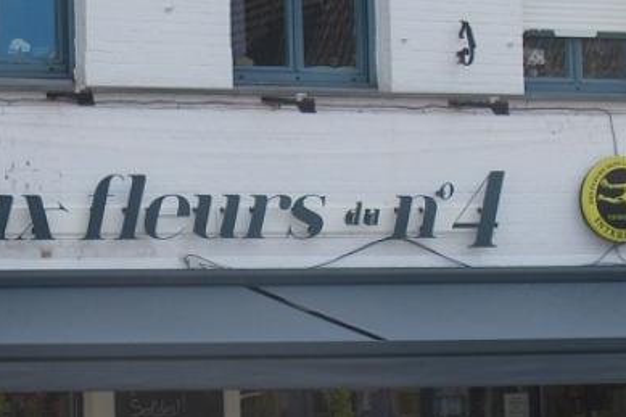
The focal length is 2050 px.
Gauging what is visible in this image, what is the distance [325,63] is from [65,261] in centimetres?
261

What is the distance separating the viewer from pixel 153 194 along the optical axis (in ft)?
47.3

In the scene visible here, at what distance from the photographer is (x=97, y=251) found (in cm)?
1425

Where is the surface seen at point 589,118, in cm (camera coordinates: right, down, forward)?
(210, -68, 1554)

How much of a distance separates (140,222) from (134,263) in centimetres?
29

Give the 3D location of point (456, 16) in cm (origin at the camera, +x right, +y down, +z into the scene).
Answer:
(107, -142, 1531)

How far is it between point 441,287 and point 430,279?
0.40 feet

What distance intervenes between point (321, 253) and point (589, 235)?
2165 mm

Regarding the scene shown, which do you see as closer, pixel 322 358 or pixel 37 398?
pixel 322 358

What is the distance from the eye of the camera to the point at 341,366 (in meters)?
12.4

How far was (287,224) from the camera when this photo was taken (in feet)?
48.2

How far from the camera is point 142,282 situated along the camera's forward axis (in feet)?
46.0

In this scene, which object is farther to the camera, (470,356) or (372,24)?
(372,24)

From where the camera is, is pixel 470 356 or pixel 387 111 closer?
pixel 470 356

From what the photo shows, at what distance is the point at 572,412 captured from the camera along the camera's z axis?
1701 centimetres

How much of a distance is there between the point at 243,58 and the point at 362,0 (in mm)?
1035

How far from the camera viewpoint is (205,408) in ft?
48.0

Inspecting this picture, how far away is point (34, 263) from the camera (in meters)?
14.1

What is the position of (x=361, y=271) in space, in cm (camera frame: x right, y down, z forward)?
(34, 45, 1460)

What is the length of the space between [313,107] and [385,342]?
9.18 ft

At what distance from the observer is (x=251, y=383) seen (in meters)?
12.2
